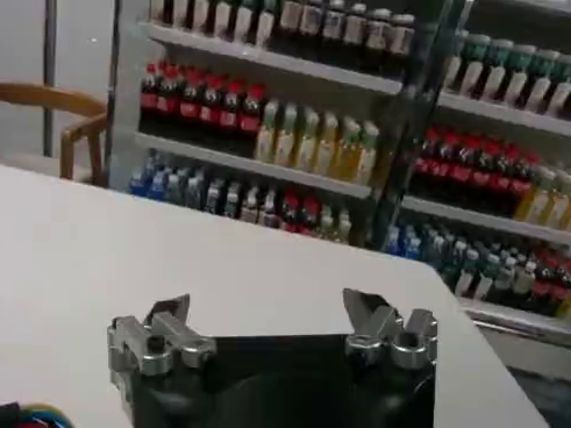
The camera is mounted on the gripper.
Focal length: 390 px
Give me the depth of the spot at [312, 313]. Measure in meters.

Estimated at 0.46 meters.

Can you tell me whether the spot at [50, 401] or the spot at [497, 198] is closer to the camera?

The spot at [50, 401] is closer.

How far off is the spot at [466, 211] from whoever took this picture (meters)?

Close to 1.36 meters.

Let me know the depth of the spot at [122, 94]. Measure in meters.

1.25 meters, roughly.

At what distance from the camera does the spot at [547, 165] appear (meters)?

1.44 meters from the camera.

